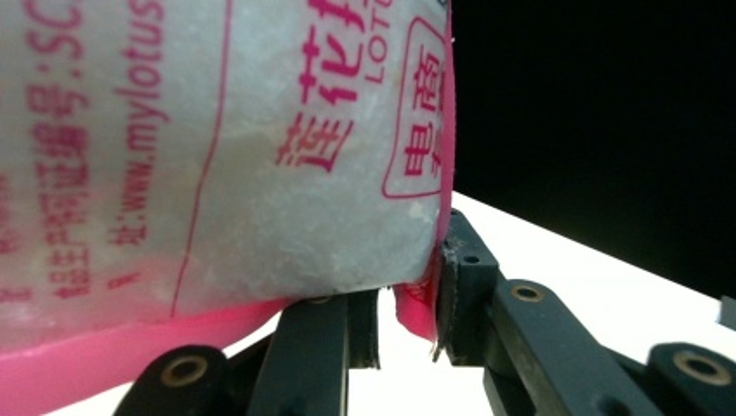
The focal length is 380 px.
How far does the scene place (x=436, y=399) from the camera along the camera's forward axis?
0.172 metres

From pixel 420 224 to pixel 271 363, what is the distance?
0.121ft

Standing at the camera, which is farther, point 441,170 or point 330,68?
point 441,170

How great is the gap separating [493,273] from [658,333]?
0.235m

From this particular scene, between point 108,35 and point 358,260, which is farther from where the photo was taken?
point 358,260

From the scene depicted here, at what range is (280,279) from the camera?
2.58 inches

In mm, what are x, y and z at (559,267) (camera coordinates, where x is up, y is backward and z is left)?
(-46, -288, -147)

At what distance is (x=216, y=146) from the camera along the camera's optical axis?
51 mm

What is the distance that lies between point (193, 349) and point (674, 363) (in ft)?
0.244

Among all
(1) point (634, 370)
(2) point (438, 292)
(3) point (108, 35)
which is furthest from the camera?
(2) point (438, 292)

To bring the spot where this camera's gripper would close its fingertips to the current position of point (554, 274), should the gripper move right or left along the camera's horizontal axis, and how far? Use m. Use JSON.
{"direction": "right", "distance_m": 0.129}

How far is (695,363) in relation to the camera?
57 mm

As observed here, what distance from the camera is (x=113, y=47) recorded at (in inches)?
1.61

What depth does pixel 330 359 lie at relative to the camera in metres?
0.056

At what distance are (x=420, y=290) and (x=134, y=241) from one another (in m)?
0.058

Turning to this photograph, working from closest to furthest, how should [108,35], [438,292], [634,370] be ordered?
[108,35]
[634,370]
[438,292]

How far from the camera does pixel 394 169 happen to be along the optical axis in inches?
2.63

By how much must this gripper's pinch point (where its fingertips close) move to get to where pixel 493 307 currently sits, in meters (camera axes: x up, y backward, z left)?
(-0.012, 0.040, -0.015)

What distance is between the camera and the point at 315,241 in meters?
0.064

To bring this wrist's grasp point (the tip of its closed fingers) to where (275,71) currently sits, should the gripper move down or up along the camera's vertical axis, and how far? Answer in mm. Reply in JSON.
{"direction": "up", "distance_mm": 26}

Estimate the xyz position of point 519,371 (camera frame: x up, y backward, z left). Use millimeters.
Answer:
(-27, -62, -25)

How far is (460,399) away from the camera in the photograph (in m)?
0.174

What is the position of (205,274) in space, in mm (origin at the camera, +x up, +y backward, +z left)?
(-11, -61, 26)

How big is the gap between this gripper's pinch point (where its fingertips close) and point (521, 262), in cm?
20.6

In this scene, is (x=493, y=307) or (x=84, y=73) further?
(x=493, y=307)

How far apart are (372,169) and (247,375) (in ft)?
0.133
